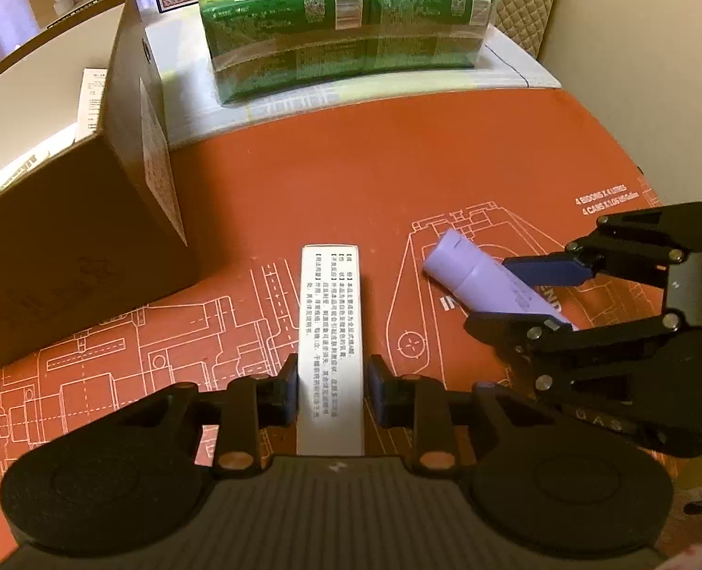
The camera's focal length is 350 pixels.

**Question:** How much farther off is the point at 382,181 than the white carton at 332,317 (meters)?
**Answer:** 0.088 m behind.

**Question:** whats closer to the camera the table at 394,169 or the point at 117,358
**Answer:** The closer one is the point at 117,358.

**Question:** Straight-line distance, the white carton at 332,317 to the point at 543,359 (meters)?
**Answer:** I get 0.092 m.

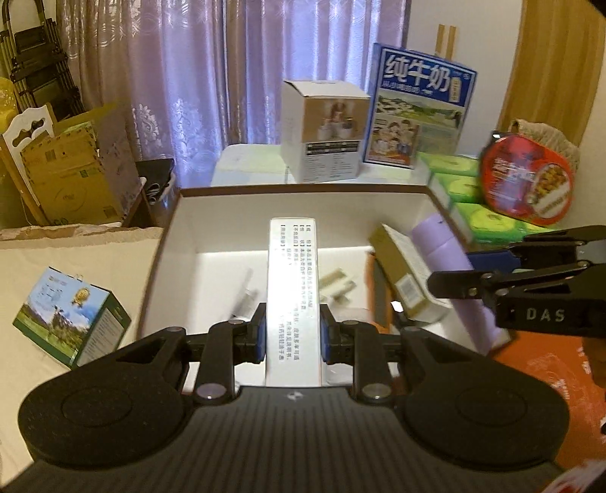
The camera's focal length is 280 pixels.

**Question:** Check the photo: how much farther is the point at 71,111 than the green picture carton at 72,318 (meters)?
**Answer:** Estimated 0.682 m.

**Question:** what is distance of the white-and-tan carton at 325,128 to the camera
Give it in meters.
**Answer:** Estimated at 0.480 m.

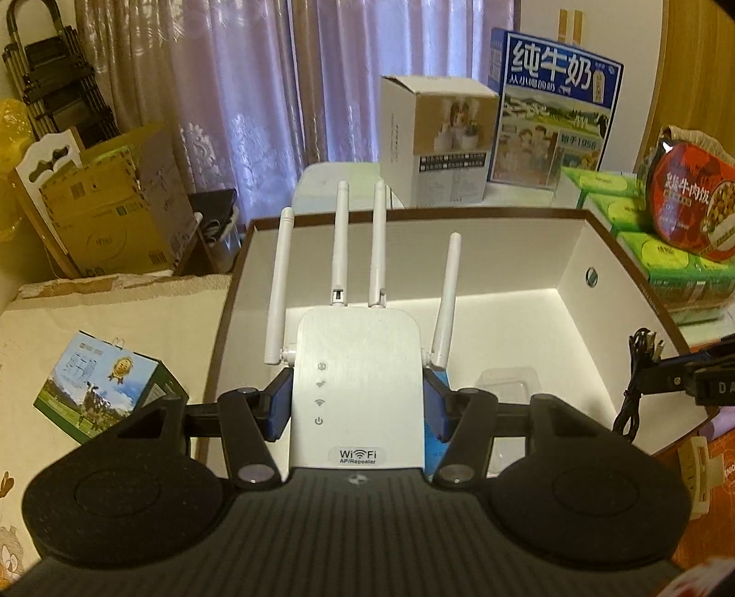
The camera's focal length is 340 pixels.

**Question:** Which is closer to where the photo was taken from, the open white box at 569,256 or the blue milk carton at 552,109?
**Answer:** Should be the open white box.

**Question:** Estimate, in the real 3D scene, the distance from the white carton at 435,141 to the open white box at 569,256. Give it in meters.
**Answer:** Straight line: 0.227 m.

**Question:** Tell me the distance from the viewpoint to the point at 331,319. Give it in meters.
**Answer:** Approximately 0.129 m.

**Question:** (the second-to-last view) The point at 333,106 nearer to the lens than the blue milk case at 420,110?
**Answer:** yep

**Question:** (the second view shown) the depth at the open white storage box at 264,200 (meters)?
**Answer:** It's roughly 0.356 m from the lens.

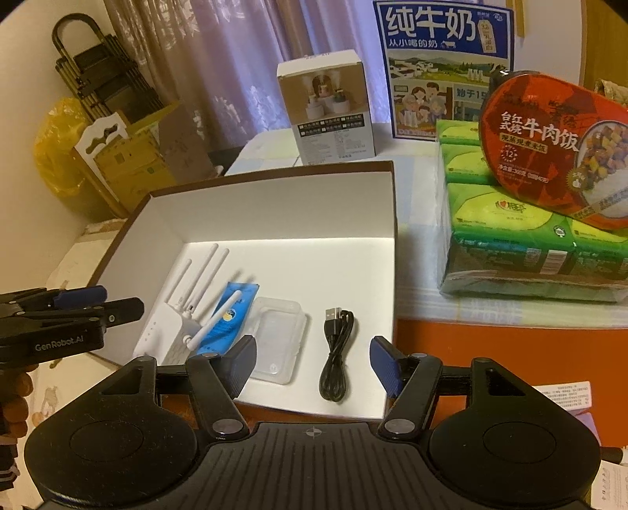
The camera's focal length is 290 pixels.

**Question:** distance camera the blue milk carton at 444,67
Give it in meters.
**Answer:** Roughly 0.362 m from the viewpoint.

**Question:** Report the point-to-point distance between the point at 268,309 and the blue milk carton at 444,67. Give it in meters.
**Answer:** Around 0.466 m, point to point.

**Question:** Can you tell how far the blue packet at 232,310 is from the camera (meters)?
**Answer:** The camera is 0.349 m from the blue packet at 232,310.

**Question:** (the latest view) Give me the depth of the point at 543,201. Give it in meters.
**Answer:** Approximately 0.219 m.

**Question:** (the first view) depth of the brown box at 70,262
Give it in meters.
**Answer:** I'd estimate 0.119 m.

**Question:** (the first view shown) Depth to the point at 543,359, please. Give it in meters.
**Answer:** The camera is 0.128 m from the point at 543,359.

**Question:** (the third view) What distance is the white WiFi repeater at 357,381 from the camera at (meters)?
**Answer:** 0.115 m or so.

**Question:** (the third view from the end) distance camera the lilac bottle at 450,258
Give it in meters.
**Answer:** That's 0.175 m.

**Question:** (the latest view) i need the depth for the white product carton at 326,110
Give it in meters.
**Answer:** I'd estimate 0.420 m.

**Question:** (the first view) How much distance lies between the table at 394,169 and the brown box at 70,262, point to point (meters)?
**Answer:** Around 0.208 m, point to point.

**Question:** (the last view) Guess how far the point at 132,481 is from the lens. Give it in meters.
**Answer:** Its depth is about 0.035 m.

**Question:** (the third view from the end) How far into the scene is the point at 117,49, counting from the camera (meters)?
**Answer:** The camera is 1.019 m from the point at 117,49.

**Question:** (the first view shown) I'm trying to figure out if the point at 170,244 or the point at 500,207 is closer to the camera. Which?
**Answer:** The nearer one is the point at 170,244.

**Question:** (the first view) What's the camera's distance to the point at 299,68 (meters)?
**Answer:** 0.247 m or so.

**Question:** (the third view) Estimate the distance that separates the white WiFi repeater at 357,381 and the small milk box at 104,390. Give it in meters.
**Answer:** I get 0.566 m.

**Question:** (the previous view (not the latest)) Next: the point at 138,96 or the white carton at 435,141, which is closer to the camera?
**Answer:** Looks like the white carton at 435,141.

